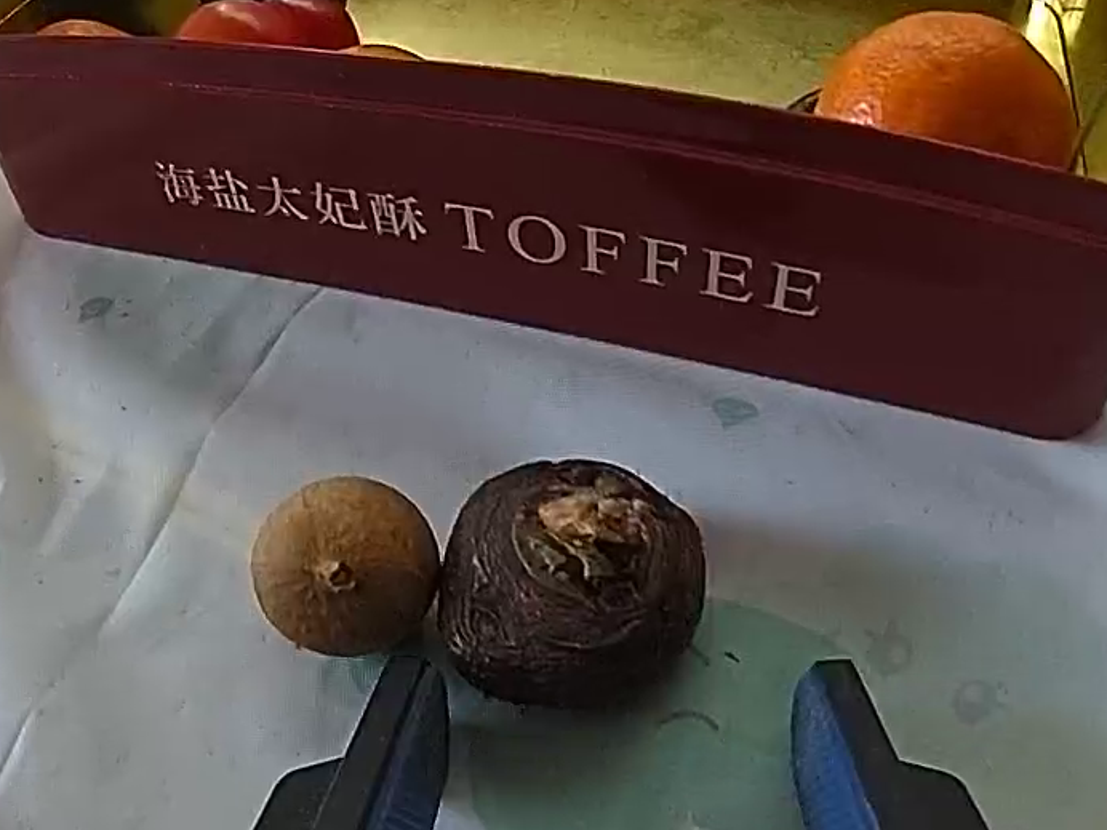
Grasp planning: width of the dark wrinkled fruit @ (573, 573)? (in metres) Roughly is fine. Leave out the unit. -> 0.03
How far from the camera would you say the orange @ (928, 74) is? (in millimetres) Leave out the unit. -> 128
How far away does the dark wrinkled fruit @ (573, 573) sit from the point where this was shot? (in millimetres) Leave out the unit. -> 120
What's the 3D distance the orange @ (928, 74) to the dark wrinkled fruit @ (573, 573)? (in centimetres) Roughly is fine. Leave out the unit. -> 8
